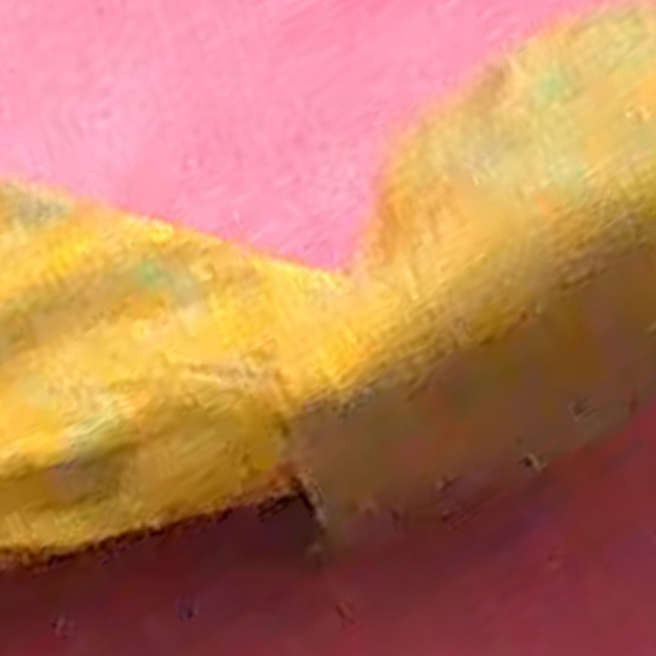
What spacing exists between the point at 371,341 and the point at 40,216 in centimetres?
21.8

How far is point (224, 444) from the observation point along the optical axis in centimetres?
53.9

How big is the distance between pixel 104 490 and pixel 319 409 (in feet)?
0.24

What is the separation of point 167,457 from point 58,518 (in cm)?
3.9

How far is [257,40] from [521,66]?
8.61 inches

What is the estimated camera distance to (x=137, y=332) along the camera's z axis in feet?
2.07

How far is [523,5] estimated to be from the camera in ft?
2.89

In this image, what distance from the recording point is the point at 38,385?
0.60 meters

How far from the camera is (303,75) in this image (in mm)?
833

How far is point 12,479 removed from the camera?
0.54 m

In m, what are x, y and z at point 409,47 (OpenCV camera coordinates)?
(0.039, -0.136, 0.844)

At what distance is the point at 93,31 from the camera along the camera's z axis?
2.813ft

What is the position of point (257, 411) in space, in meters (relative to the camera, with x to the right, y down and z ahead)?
(-0.022, 0.025, 0.534)

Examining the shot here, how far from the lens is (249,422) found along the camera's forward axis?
535 millimetres

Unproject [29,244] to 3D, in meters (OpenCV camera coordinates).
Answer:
(-0.117, -0.033, 0.683)

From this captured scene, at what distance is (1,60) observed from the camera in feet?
2.74
